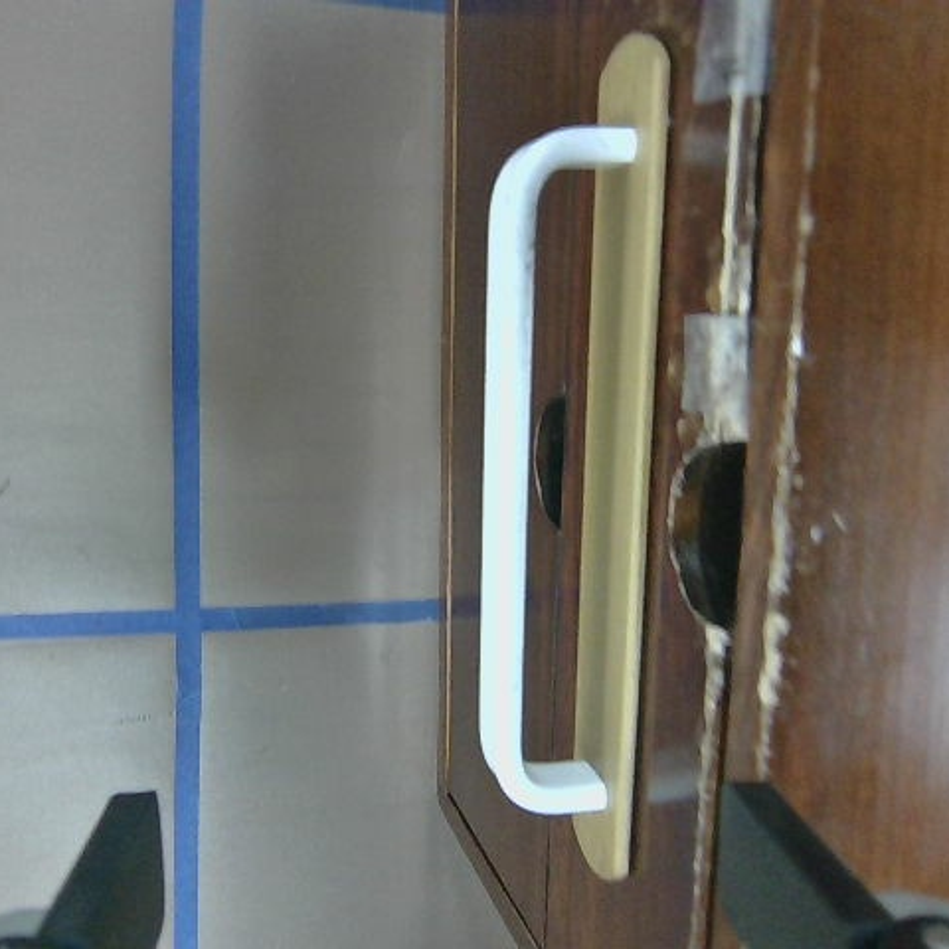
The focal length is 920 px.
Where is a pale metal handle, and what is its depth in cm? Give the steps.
Location: (592, 781)
Edges: (545, 814), (580, 127)
Size in pixels = sqrt((580 - 545)^2 + (814 - 127)^2) = 688 px
True size: about 16.7 cm
Distance = focal length * true size / size in pixels = 920 * 16.7 / 688 = 22.3 cm
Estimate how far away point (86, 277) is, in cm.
33.9
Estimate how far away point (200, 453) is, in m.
0.360
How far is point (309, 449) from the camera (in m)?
0.369
